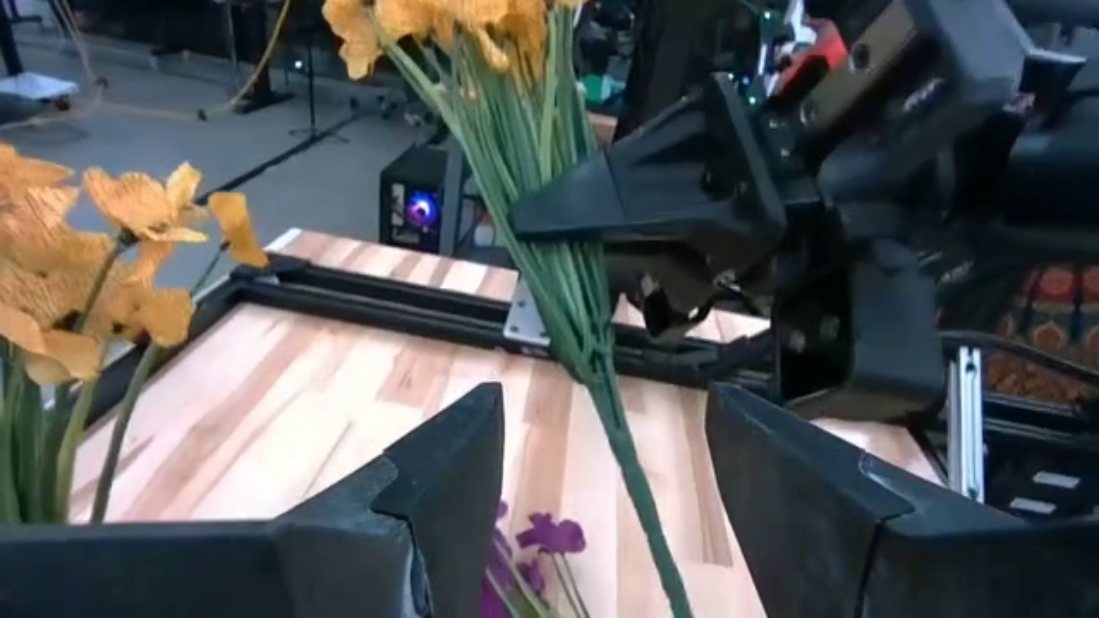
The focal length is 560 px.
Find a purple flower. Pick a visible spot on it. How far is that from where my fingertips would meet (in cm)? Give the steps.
Where the fingertips would meet: at (606, 411), depth ≈ 11.0 cm
Purple flower: at (552, 534), depth ≈ 40.4 cm
Forward = object depth − fingertip depth = 40.4 − 11.0 = 29.4 cm
Right of the fingertips ≈ -1.2 cm
Down from the fingertips ≈ 14.2 cm
Straight-line distance = √(forward² + right² + down²) = √(29.4² + (-1.2)² + 14.2²) = 32.7 cm
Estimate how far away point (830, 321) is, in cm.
18.9
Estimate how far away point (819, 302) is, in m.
0.195
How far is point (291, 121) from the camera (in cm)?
384.8
